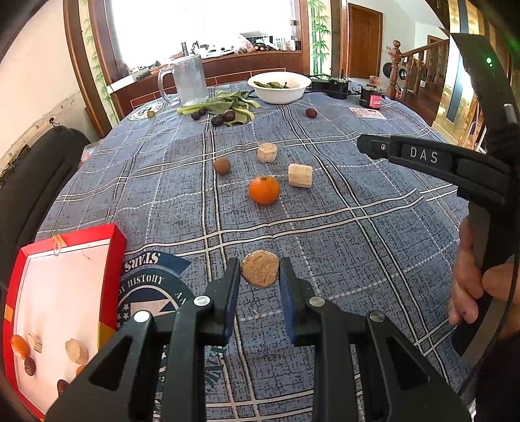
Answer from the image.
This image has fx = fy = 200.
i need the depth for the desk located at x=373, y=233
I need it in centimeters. 17.9 centimeters
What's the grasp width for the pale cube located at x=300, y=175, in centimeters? 2.7 centimeters
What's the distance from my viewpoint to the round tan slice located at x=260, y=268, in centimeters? 11.4 centimeters
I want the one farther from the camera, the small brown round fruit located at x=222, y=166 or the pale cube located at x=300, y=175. the small brown round fruit
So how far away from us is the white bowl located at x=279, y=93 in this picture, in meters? 0.375 meters
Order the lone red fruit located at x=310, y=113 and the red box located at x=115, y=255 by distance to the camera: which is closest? the red box
